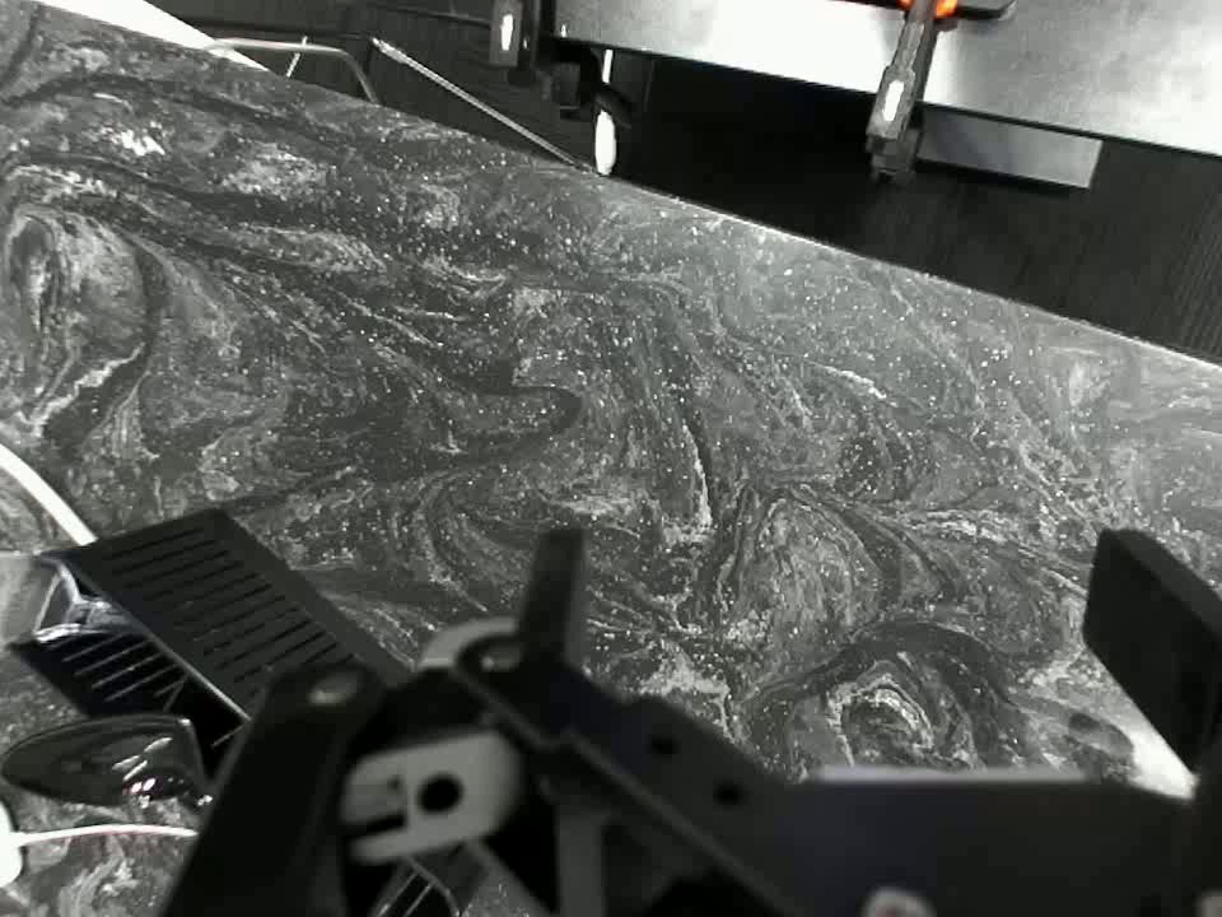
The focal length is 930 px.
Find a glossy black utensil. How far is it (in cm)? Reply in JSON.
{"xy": [111, 759], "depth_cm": 39.8}
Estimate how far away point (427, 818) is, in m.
0.114
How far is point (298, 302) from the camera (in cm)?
50.5
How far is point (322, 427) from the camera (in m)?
0.515
